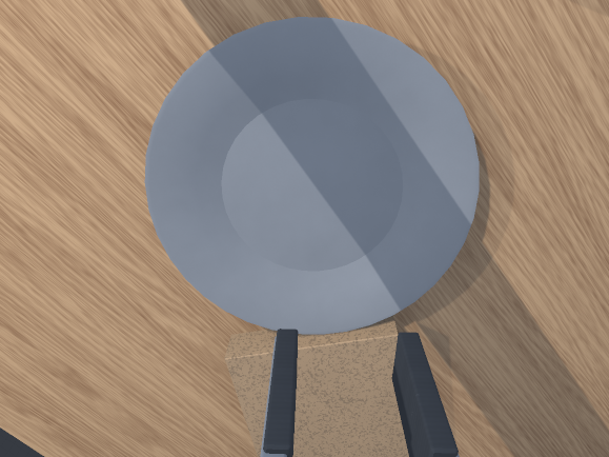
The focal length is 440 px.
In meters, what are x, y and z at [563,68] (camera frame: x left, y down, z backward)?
(-0.168, -0.104, -0.285)

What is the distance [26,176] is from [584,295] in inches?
17.32

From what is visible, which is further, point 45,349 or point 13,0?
point 45,349

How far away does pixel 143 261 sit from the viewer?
1.163 feet

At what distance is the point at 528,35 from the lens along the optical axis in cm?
27.8

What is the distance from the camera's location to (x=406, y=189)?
1.042 feet

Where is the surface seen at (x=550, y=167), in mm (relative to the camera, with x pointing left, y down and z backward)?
(-176, -43, -313)

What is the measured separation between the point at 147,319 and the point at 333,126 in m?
0.224

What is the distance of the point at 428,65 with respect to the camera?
0.880 feet

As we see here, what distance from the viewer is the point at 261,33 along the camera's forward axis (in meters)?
0.265

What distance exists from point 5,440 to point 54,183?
1.827 ft

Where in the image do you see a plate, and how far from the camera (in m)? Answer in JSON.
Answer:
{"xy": [311, 175], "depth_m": 0.316}

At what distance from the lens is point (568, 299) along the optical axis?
1.173 feet

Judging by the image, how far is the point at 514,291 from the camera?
35.6 cm

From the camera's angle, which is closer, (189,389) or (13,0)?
(13,0)

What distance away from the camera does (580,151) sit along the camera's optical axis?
0.307 m

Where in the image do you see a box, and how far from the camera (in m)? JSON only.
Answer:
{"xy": [330, 403], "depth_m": 0.370}

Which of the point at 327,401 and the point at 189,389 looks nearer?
the point at 327,401

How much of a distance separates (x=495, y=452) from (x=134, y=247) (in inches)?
15.39
